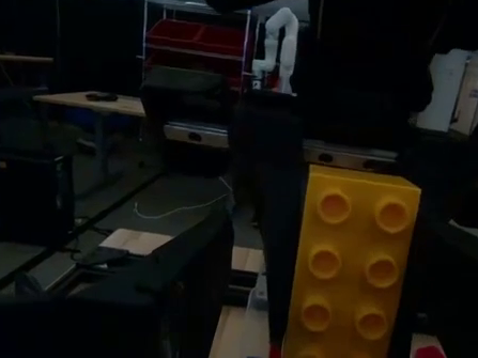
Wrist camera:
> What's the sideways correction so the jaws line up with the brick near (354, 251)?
right by 0.007 m
